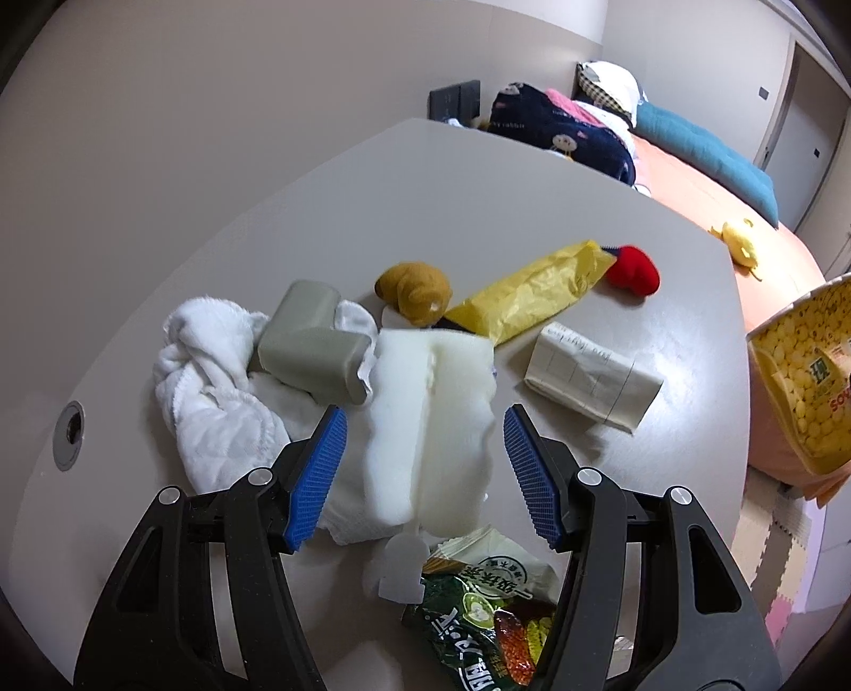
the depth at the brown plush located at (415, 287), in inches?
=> 7.3 inches
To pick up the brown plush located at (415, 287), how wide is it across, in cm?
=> 4.2 centimeters
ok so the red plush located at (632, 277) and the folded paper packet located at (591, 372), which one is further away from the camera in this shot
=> The red plush
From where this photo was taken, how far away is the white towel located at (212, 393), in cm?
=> 13.2 centimeters
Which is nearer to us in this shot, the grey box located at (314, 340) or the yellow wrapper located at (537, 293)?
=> The grey box
